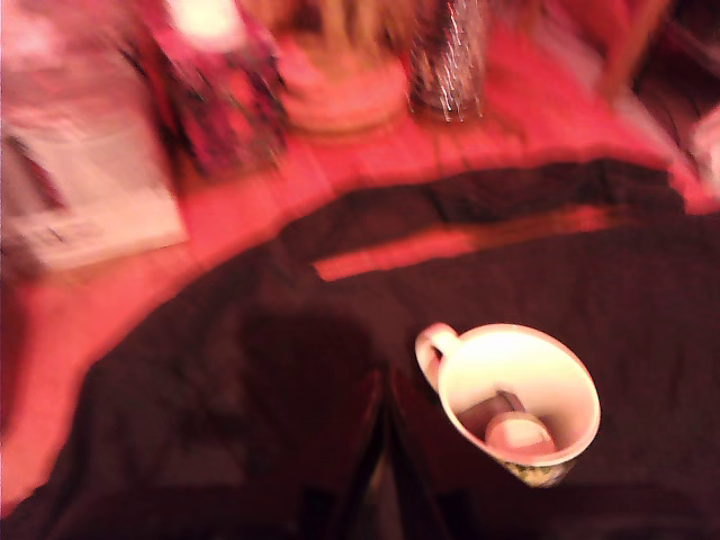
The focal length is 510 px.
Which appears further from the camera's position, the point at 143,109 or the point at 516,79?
the point at 516,79

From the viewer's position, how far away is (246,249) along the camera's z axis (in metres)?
0.405

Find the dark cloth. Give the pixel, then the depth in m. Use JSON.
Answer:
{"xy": [226, 372], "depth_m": 0.359}

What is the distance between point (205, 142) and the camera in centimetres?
49.0

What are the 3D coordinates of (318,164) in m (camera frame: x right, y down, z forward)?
(-0.047, -0.116, 0.536)

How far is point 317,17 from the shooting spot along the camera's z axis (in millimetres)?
698

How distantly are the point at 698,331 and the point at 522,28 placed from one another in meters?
0.745

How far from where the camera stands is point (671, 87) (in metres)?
1.989

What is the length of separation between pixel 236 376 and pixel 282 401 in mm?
39

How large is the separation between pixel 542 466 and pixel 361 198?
287 mm

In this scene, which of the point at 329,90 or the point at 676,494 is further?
the point at 329,90

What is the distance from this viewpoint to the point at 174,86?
450 mm

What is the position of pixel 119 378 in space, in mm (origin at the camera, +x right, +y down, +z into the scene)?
(-159, 68, 333)

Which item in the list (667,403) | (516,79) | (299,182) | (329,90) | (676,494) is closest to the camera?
(676,494)

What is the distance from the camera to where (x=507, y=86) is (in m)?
0.645

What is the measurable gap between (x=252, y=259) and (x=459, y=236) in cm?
18.7

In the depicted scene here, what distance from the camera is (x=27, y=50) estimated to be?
1.445 feet

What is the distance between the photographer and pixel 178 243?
0.455m
